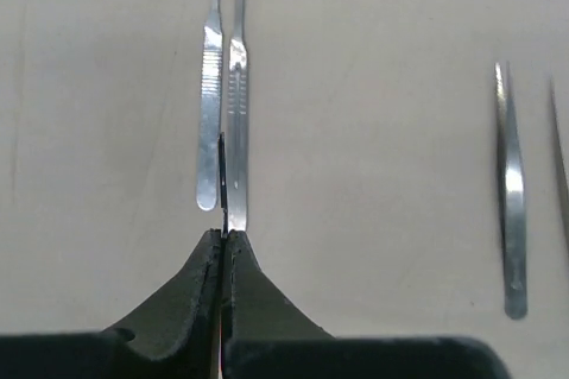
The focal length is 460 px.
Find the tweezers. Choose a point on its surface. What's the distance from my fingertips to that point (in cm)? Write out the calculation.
Where the fingertips would meet: pixel (228, 236), depth ≈ 14.8 cm
Tweezers: pixel (510, 190), depth ≈ 22.8 cm
Forward = object depth - fingertip depth = 22.8 - 14.8 = 8.0 cm
Right of the fingertips ≈ 13.5 cm
Down from the fingertips ≈ -0.9 cm
Straight-line distance = √(forward² + right² + down²) = √(8.0² + 13.5² + (-0.9)²) = 15.7 cm
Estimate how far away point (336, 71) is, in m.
0.229
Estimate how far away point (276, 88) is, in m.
0.234
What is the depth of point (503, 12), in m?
0.215
